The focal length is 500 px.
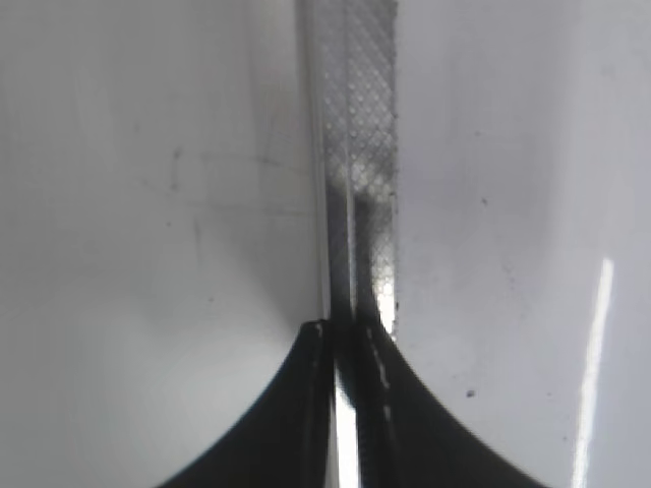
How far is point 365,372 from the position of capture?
0.307 feet

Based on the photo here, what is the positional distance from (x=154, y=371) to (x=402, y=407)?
0.238 feet

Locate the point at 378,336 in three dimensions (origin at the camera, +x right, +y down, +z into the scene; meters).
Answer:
(0.012, 0.024, 0.109)

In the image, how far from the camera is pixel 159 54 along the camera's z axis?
10.7 centimetres

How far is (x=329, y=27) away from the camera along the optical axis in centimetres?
10.4

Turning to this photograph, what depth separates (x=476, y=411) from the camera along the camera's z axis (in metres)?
0.139

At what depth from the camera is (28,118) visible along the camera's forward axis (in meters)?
0.107

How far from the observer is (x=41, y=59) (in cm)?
10.4

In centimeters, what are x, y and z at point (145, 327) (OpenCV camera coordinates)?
(-4.4, 2.5, 12.4)

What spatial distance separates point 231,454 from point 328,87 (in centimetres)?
7.2

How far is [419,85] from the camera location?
0.112 metres

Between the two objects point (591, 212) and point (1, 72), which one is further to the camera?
point (591, 212)

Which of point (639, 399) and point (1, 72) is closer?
point (1, 72)

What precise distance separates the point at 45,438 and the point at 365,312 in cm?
8.9

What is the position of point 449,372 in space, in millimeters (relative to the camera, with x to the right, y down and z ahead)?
(33, 39, 135)

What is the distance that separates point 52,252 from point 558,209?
12.1 centimetres

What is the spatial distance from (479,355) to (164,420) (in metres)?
0.085

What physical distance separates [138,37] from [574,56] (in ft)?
0.314

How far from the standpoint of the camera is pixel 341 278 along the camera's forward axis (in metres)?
0.115

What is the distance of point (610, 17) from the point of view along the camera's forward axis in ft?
0.371

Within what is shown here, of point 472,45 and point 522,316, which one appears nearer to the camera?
point 472,45
